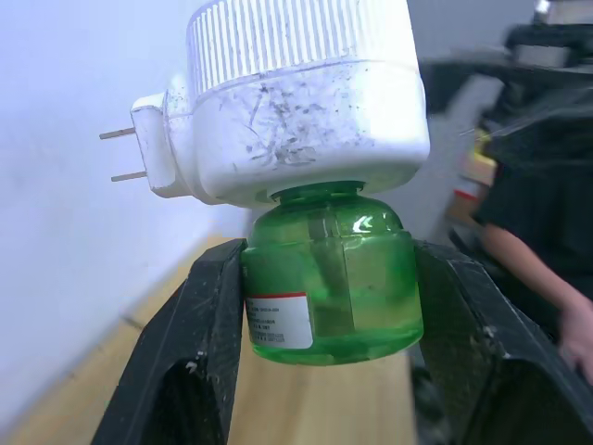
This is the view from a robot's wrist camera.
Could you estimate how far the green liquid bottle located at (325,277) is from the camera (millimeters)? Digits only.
77
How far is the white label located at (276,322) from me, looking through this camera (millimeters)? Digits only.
80
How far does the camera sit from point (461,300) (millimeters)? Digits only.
68
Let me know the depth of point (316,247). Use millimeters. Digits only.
77
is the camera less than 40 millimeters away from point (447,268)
Nope
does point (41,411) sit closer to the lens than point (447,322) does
Nope
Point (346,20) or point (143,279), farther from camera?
point (143,279)
